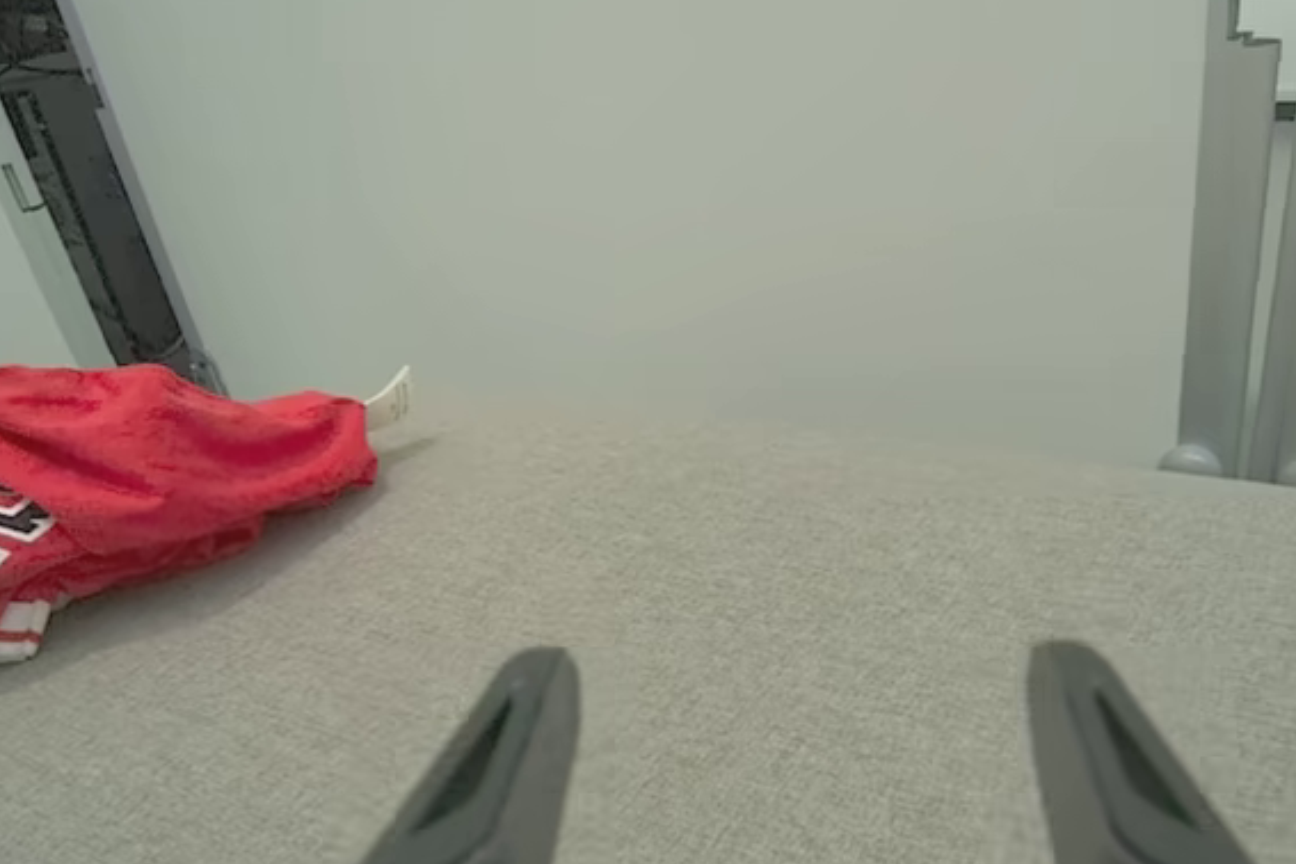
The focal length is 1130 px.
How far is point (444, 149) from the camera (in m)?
0.866
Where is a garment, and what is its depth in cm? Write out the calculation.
Location: (94, 474)
Edge pixels: (13, 368), (48, 617)
Apparent size = √((48 − 13)² + (617 − 368)²) = 251 px
Real size ≈ 8.2 cm
Depth = focal length × real size ÷ apparent size = 1130 × 8.2 ÷ 251 = 36.9 cm
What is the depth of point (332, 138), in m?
0.918
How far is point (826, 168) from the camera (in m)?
0.719
